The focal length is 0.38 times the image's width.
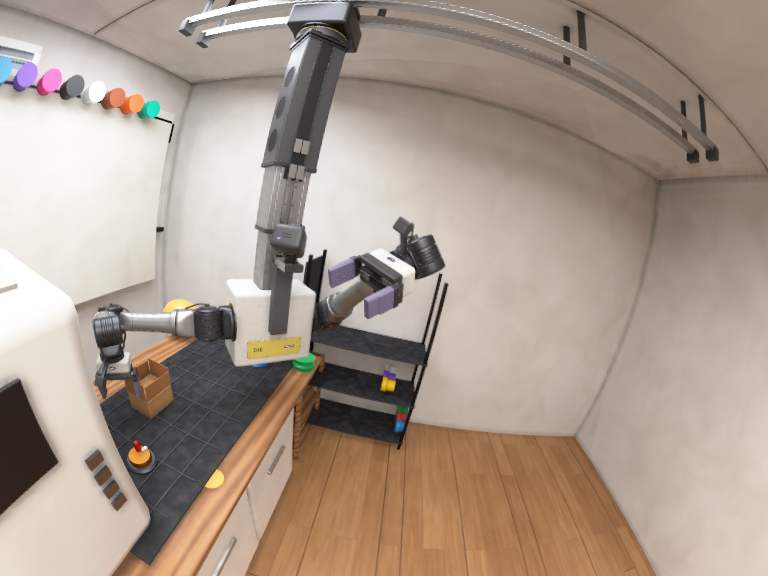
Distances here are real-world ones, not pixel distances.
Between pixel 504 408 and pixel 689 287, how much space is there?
6.275 ft

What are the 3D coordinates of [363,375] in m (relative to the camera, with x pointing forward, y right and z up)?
(2.206, -0.160, -0.684)

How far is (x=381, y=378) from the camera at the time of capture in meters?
2.214

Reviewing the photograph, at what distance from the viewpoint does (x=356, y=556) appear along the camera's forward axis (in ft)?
3.565

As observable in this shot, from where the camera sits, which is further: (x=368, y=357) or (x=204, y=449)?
(x=368, y=357)

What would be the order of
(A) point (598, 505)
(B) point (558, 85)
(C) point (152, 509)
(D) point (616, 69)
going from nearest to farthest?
(C) point (152, 509) → (D) point (616, 69) → (B) point (558, 85) → (A) point (598, 505)

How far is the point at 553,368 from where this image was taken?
7.169ft

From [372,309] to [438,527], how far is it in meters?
1.732

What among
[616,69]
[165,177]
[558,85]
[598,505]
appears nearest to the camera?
[616,69]

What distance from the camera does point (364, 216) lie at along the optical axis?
2.038 metres

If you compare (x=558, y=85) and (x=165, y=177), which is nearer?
(x=558, y=85)

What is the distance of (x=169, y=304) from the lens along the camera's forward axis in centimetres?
124.6

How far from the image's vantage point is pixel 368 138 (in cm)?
190.5

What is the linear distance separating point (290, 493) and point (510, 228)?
233.6 centimetres

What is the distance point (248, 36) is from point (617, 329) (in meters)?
3.670

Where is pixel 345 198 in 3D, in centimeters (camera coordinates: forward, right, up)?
(201.8, -27.7, 64.4)

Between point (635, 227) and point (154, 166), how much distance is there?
408.3 cm

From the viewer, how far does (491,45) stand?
30.52 inches

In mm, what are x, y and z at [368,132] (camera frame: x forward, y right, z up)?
(1894, -112, 1121)

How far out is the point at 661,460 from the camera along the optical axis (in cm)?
115.9

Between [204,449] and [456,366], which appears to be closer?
[204,449]

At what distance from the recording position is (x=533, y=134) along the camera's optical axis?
5.848 ft

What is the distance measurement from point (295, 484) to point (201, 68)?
3.183 metres
